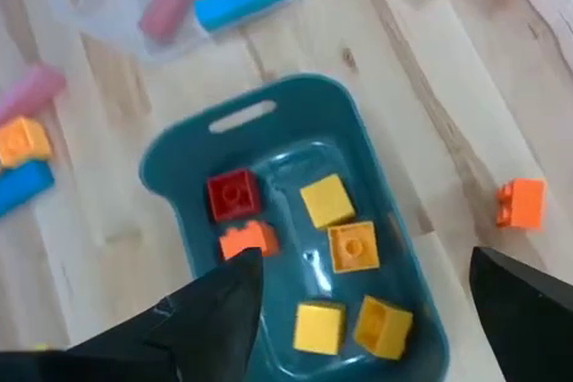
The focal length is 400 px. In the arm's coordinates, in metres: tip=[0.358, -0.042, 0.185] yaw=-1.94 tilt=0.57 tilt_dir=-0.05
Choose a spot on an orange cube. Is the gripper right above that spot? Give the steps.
Orange cube: pixel (19, 139)
Where the gripper would land: (403, 270)
Gap right in the picture ~ -0.322 m
Gap up in the picture ~ 0.110 m
Picture right, in the arm's axes = (cos(yaw), sin(yaw)) = (cos(-1.94), sin(-1.94)) = (-0.361, -0.933)
Picture up, in the arm's axes = (-sin(yaw), cos(yaw)) = (0.933, -0.361)
Move = gap right * picture right + gap up * picture up = -0.322 * (-0.361, -0.933) + 0.110 * (0.933, -0.361) = (0.219, 0.261) m
New position = tip + move = (0.358, -0.042) + (0.219, 0.261) = (0.577, 0.219) m
Length of the move = sqrt(0.219**2 + 0.261**2) = 0.341 m
Lined up (within 0.02 m)? 0.341 >= 0.02, so no
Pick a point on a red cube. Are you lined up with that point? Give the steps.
Red cube: pixel (235, 202)
Where the gripper would land: (403, 270)
Gap right in the picture ~ -0.122 m
Gap up in the picture ~ 0.050 m
Picture right, in the arm's axes = (cos(yaw), sin(yaw)) = (cos(-1.94), sin(-1.94)) = (-0.361, -0.933)
Picture up, in the arm's axes = (-sin(yaw), cos(yaw)) = (0.933, -0.361)
Move = gap right * picture right + gap up * picture up = -0.122 * (-0.361, -0.933) + 0.050 * (0.933, -0.361) = (0.091, 0.096) m
New position = tip + move = (0.358, -0.042) + (0.091, 0.096) = (0.449, 0.054) m
Length of the move = sqrt(0.091**2 + 0.096**2) = 0.132 m
Lined up (within 0.02 m)? 0.132 >= 0.02, so no
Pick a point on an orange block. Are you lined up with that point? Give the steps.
Orange block: pixel (521, 194)
Where the gripper would land: (403, 270)
Gap right in the picture ~ 0.079 m
Gap up in the picture ~ 0.049 m
Picture right, in the arm's axes = (cos(yaw), sin(yaw)) = (cos(-1.94), sin(-1.94)) = (-0.361, -0.933)
Picture up, in the arm's axes = (-sin(yaw), cos(yaw)) = (0.933, -0.361)
Move = gap right * picture right + gap up * picture up = 0.079 * (-0.361, -0.933) + 0.049 * (0.933, -0.361) = (0.017, -0.091) m
New position = tip + move = (0.358, -0.042) + (0.017, -0.091) = (0.375, -0.133) m
Length of the move = sqrt(0.017**2 + (-0.091)**2) = 0.093 m
Lined up (within 0.02 m)? 0.093 >= 0.02, so no
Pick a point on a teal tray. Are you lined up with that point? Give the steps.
Teal tray: pixel (304, 141)
Where the gripper would land: (403, 270)
Gap right in the picture ~ -0.075 m
Gap up in the picture ~ 0.100 m
Picture right, in the arm's axes = (cos(yaw), sin(yaw)) = (cos(-1.94), sin(-1.94)) = (-0.361, -0.933)
Picture up, in the arm's axes = (-sin(yaw), cos(yaw)) = (0.933, -0.361)
Move = gap right * picture right + gap up * picture up = -0.075 * (-0.361, -0.933) + 0.100 * (0.933, -0.361) = (0.120, 0.034) m
New position = tip + move = (0.358, -0.042) + (0.120, 0.034) = (0.478, -0.008) m
Length of the move = sqrt(0.120**2 + 0.034**2) = 0.125 m
Lined up (within 0.02 m)? 0.125 >= 0.02, so no
